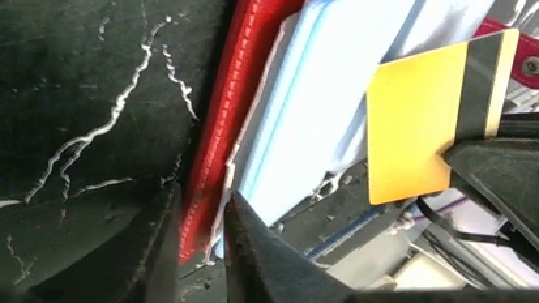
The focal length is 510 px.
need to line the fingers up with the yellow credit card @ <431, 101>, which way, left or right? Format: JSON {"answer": "right"}
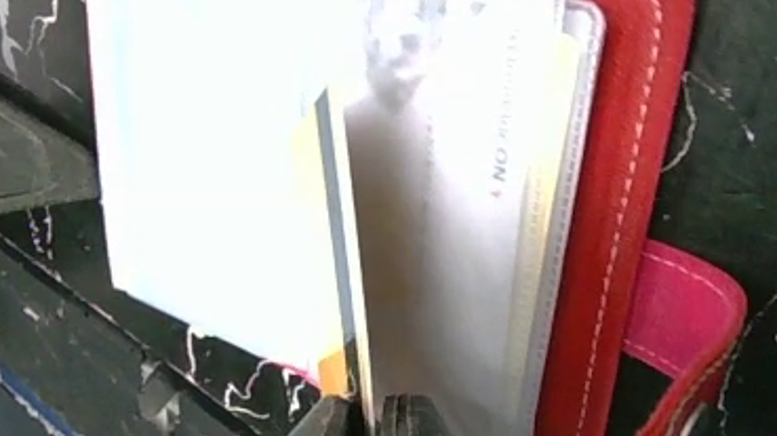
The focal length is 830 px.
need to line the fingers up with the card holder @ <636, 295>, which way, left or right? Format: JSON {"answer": "right"}
